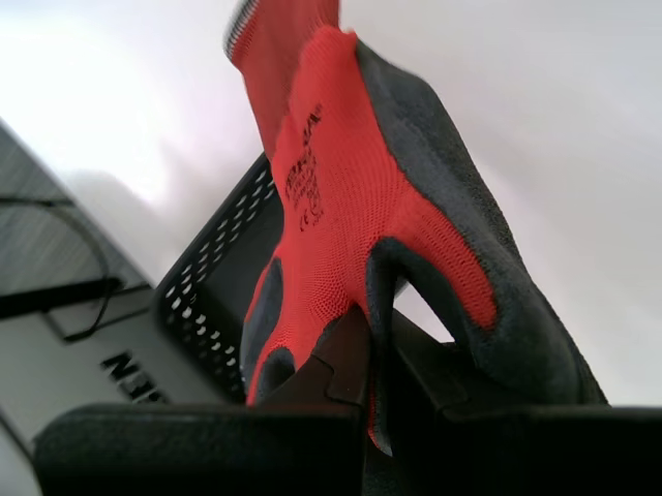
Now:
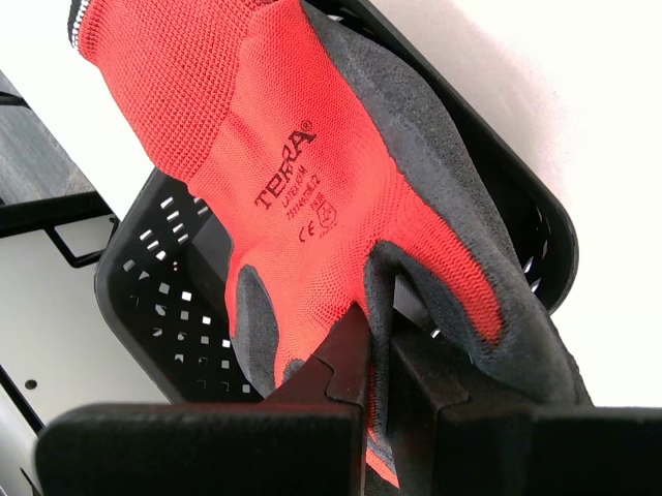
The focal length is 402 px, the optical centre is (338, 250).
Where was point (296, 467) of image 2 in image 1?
on the gripper
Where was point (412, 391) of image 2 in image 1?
on the gripper
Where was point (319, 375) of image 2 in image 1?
on the gripper
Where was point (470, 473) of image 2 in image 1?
on the gripper
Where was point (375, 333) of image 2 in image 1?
on the gripper
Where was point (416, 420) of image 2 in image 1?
on the gripper
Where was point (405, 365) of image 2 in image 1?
on the gripper
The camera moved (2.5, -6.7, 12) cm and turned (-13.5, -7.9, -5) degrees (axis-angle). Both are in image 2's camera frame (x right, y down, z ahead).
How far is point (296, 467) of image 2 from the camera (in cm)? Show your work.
In image 1: it moves with the camera, so can't triangulate
Depth by eye ≈ 3.5 cm
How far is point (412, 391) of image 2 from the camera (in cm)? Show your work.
In image 1: it moves with the camera, so can't triangulate
Depth by eye ≈ 7.0 cm
